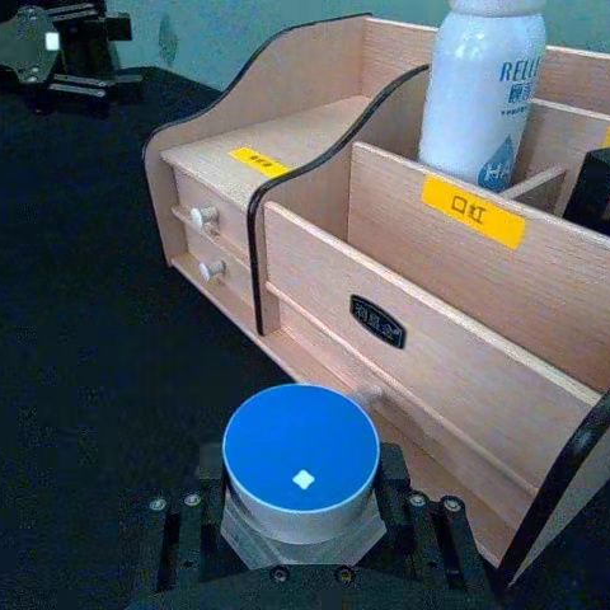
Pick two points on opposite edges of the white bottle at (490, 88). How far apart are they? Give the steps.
Actual span ≈ 4.2 cm
Edges: (431, 75), (530, 98)
Apparent span = √((530 − 431)² + (98 − 75)²) = 102 px
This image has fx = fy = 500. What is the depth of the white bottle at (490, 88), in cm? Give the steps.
Distance from the camera = focal length × actual span / apparent span = 500 × 4.2 / 102 = 20.6 cm
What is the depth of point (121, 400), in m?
0.265
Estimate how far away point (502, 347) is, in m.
0.155
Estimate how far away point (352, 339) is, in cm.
22.4
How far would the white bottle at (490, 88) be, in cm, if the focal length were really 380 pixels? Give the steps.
Distance from the camera = focal length × actual span / apparent span = 380 × 4.2 / 102 = 15.6 cm
